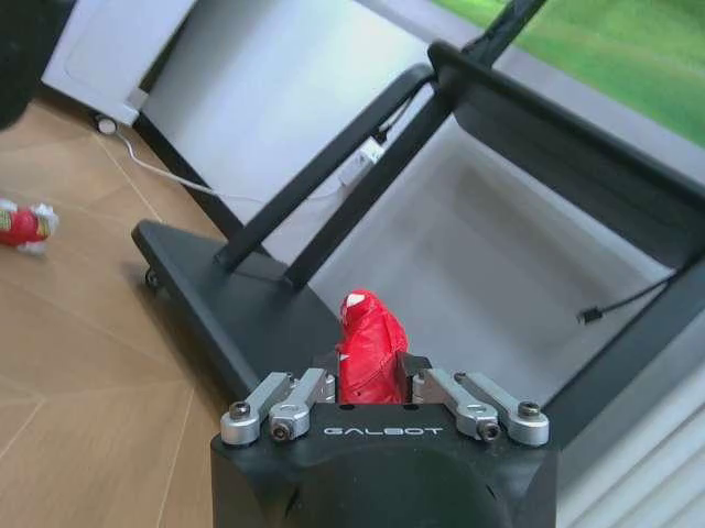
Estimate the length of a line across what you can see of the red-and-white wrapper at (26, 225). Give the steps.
True size ≈ 5.8 cm
Opposite edges: (24, 250), (29, 207)
Size in pixels = √((29 - 24)² + (250 - 207)²) = 43 px
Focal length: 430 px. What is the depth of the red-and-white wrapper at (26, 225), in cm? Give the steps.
Depth = focal length × true size / size in pixels = 430 × 5.8 / 43 = 58.0 cm
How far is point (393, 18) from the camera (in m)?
1.048
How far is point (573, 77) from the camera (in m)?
0.852
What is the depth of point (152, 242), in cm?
64.9
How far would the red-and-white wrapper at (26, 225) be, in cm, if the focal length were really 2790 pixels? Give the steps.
Depth = focal length × true size / size in pixels = 2790 × 5.8 / 43 = 376.3 cm
